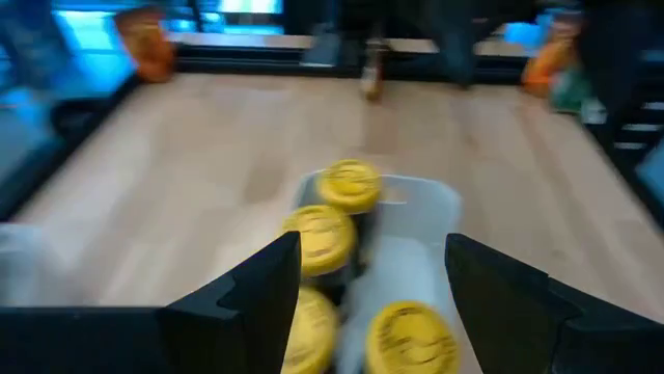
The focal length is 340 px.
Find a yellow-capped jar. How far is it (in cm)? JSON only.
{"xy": [411, 343], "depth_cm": 17.0}
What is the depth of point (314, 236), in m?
0.218
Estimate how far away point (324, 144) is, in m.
0.464
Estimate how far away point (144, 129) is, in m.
0.487
